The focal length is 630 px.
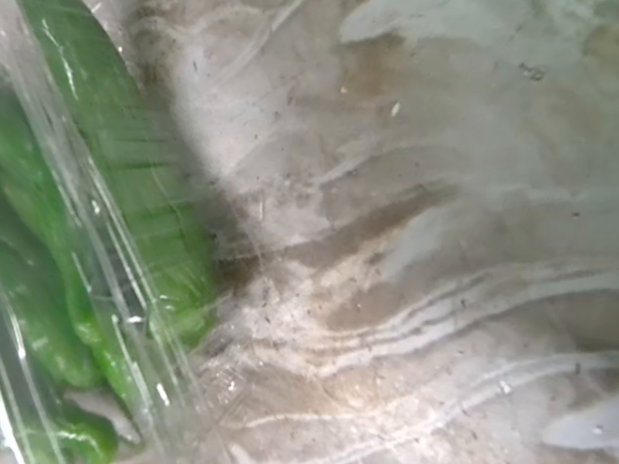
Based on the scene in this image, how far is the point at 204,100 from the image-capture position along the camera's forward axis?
15.9cm

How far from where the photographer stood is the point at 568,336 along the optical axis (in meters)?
0.14

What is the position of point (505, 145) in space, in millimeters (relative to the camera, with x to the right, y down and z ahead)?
(40, -17, 137)

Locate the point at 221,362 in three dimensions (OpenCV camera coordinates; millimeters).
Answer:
(-25, 33, 169)

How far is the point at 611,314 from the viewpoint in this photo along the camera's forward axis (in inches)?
5.34

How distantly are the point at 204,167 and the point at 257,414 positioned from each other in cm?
6.2

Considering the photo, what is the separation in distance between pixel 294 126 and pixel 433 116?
0.03m

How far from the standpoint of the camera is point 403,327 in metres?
0.15

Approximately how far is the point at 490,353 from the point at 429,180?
0.04 m

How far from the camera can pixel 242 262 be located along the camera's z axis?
0.532 feet

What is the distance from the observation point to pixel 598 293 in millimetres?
136

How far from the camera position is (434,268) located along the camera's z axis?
146 millimetres

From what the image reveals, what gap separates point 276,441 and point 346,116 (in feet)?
0.26

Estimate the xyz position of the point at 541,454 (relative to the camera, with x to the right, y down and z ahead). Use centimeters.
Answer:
(4.9, 4.5, 14.5)

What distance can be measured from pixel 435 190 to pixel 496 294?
25 mm

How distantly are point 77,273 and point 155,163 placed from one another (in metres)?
0.03

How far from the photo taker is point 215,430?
0.17 meters

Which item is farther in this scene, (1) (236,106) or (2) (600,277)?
(1) (236,106)

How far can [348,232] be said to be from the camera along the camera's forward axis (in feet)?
0.50
